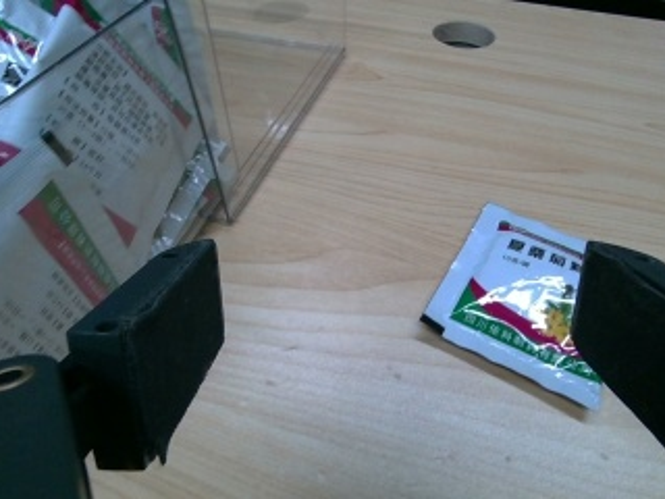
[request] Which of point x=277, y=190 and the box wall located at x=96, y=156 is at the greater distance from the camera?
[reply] point x=277, y=190
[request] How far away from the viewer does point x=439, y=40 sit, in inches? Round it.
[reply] ~15 inches
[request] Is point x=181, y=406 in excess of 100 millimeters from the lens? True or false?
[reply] false
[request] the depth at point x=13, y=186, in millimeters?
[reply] ~119 millimeters
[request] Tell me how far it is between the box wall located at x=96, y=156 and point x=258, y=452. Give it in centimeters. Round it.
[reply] ~11 centimeters
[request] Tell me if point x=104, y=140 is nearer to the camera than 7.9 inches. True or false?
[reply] true
